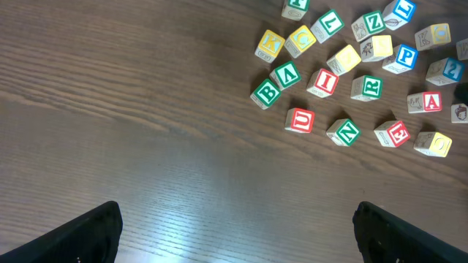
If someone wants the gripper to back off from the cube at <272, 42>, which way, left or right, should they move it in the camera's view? left
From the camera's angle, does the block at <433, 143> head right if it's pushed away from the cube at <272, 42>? yes
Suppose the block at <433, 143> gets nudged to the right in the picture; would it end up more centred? no
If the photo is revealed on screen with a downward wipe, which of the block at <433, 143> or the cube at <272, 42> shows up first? the cube
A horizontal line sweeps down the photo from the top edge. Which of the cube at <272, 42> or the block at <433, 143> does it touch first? the cube
